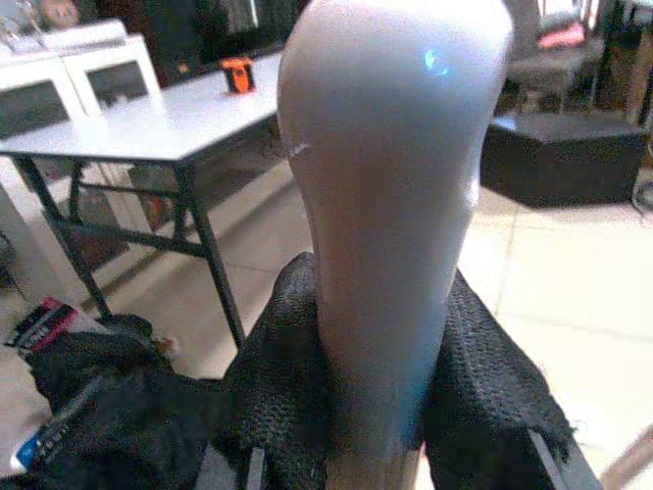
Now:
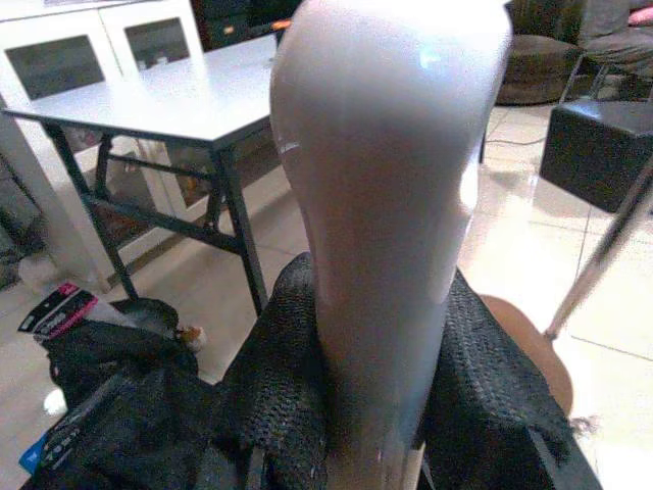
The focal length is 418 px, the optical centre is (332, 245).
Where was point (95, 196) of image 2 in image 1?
[70, 222]
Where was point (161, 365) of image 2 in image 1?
[140, 368]
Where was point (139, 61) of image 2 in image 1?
[100, 100]
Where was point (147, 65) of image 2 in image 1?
[108, 103]
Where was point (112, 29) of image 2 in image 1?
[75, 73]
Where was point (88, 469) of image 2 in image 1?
[79, 456]
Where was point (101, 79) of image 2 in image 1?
[66, 117]
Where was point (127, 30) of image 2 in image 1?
[88, 73]
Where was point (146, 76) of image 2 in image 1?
[108, 112]
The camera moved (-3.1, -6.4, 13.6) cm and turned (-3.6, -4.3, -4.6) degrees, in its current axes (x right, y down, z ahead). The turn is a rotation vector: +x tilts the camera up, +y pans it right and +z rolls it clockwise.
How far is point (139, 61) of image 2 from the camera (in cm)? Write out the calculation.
Same point in image 1: (100, 100)
Lens distortion: small
Corrected for the turn = (100, 100) rotated by (3.6, 4.3, 4.6) degrees = (147, 59)
Shift in x = 147 - 139 = 8 px, too small to triangulate
Depth by eye: about 136.4 cm
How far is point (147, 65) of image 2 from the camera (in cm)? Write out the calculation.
Same point in image 1: (108, 103)
Lens distortion: small
Corrected for the turn = (108, 103) rotated by (3.6, 4.3, 4.6) degrees = (155, 62)
Shift in x = 155 - 147 = 8 px, too small to triangulate
Depth by eye: about 138.5 cm
